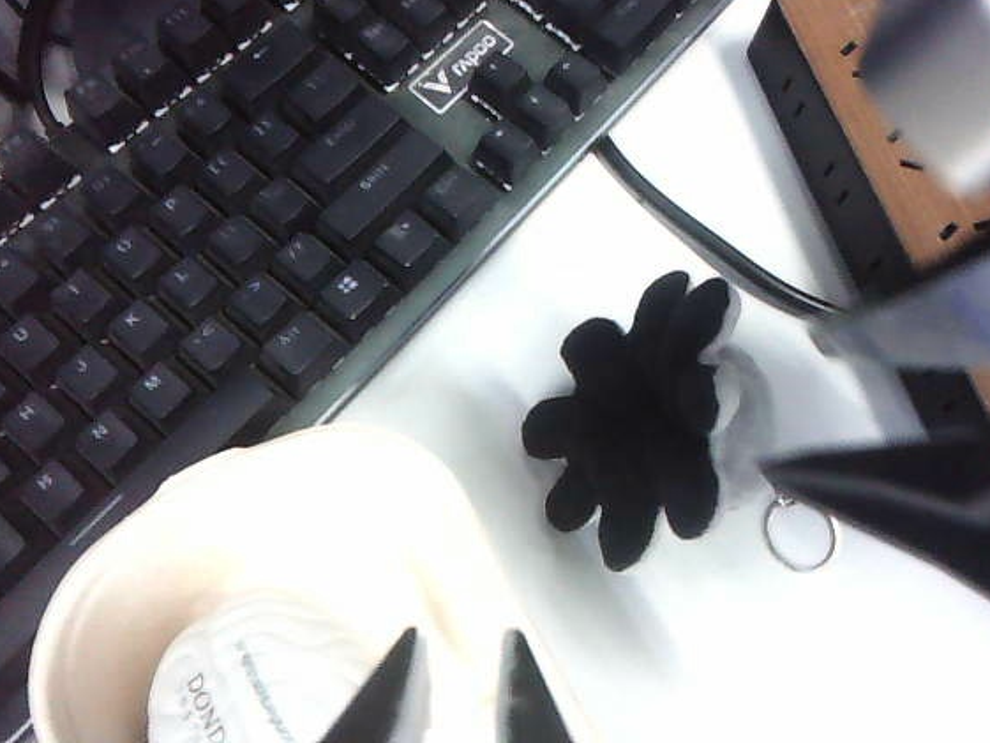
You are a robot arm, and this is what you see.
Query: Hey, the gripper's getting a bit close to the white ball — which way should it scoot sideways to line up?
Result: left
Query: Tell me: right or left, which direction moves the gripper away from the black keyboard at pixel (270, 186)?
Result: right
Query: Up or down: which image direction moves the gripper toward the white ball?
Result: down
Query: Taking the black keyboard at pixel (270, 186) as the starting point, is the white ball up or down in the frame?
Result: down
